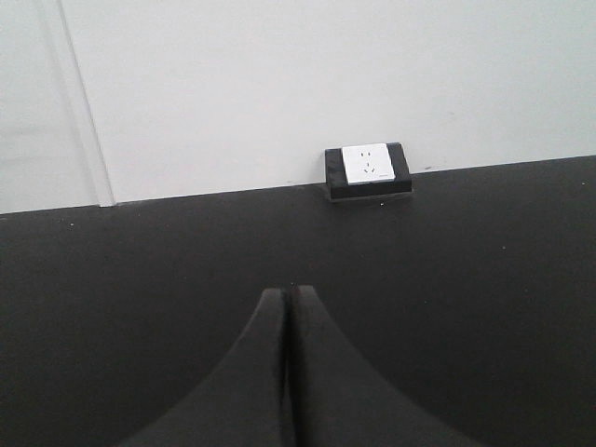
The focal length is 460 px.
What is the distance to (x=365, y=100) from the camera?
2.805ft

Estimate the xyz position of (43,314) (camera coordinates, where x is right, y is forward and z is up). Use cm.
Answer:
(-30.3, 56.8, -13.8)

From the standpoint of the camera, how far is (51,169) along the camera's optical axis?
861 mm

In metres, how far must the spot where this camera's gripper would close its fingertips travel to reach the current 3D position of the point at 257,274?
0.50

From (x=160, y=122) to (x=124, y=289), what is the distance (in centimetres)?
35.3

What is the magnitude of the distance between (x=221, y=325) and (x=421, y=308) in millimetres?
227

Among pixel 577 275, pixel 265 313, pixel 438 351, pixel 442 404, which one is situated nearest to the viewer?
pixel 265 313

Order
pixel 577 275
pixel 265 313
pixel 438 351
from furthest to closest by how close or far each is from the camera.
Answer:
pixel 577 275
pixel 438 351
pixel 265 313

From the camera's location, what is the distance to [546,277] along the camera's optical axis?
556 millimetres

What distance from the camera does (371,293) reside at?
55.5 centimetres

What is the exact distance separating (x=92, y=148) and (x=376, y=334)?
62.4 centimetres

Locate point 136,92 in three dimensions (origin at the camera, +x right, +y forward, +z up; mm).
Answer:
(-271, 817, 194)

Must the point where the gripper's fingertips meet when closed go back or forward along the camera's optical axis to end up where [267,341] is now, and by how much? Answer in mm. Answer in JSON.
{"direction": "back", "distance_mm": 32}

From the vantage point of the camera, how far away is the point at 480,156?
91.3 centimetres

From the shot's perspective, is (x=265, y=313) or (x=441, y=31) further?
(x=441, y=31)

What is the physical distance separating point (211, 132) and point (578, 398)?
680 mm

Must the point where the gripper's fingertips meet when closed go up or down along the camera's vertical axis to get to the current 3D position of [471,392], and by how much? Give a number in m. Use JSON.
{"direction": "down", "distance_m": 0.138}

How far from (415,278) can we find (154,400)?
0.33m

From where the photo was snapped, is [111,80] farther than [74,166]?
No

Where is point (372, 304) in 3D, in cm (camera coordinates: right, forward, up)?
(9.6, 53.5, -12.0)

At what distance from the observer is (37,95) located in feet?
2.64

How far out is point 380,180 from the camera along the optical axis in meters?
0.82

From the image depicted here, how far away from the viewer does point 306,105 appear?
0.85 meters

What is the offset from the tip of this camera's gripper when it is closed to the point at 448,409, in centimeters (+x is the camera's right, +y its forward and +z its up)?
(13.5, 27.4, -14.7)

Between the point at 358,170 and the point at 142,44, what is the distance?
0.44 metres

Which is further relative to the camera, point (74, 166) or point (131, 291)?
point (74, 166)

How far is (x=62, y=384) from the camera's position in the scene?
45.4cm
